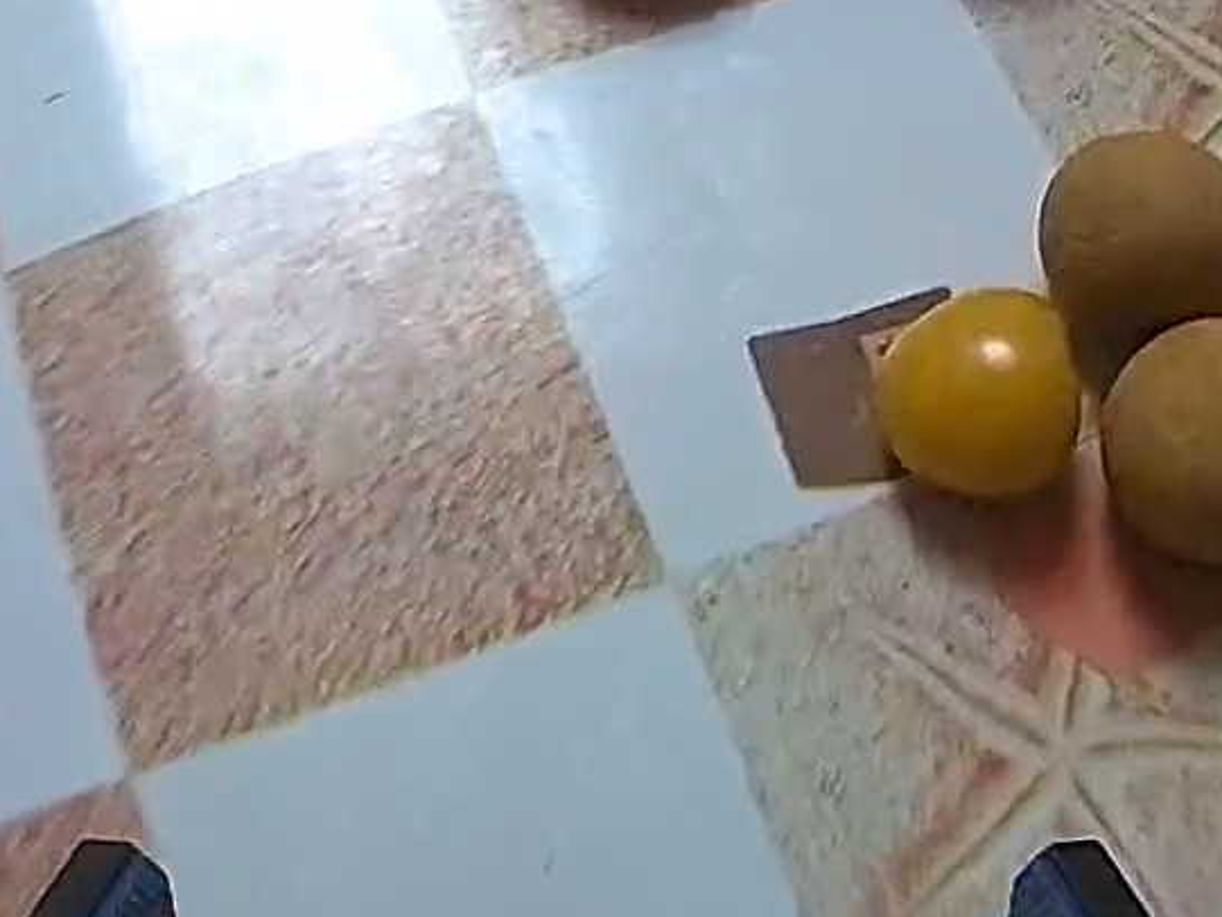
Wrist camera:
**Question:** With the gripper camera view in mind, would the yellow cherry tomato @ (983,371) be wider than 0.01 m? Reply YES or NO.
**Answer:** YES.

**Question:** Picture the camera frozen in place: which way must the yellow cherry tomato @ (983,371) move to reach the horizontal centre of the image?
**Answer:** Left.

